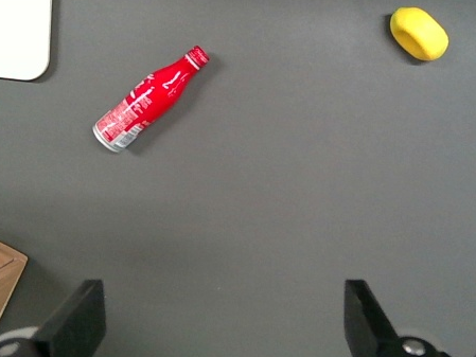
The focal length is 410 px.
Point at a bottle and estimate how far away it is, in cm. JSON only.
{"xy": [157, 93], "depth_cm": 55.2}
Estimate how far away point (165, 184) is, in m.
0.61
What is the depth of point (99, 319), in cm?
13.9
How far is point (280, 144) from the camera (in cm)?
59.7
